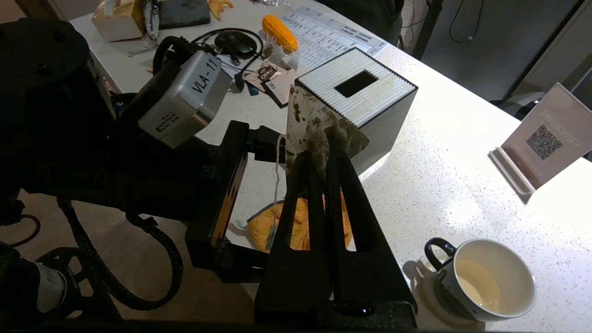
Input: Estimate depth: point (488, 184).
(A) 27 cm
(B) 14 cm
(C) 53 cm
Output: C
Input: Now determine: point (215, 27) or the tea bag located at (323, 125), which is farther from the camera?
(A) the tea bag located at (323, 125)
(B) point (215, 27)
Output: B
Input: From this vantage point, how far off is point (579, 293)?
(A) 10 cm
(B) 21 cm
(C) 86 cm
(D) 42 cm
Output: D
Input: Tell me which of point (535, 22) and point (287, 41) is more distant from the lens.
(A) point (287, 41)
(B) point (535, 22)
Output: B
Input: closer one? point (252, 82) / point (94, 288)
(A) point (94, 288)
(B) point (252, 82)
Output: A
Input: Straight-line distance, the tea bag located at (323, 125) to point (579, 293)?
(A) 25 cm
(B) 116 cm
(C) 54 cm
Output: C
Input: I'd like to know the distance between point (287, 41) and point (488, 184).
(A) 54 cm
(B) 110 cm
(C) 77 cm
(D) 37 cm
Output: A
